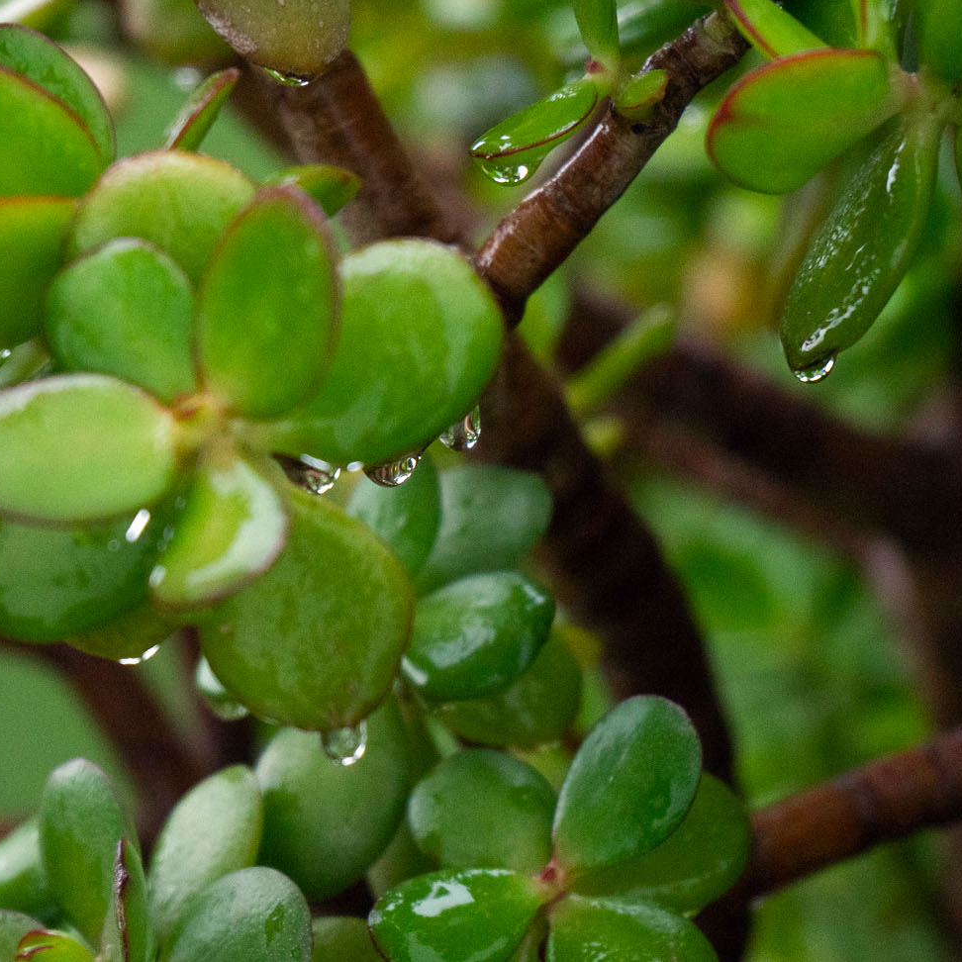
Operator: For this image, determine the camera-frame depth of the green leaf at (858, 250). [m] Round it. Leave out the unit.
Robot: 0.29
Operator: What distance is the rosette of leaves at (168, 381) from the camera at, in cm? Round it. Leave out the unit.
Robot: 27
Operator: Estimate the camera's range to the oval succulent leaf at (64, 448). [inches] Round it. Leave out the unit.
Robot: 10
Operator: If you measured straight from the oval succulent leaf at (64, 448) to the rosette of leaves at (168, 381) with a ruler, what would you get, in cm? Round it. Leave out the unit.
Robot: 2
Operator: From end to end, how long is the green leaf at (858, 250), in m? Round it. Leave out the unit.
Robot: 0.04
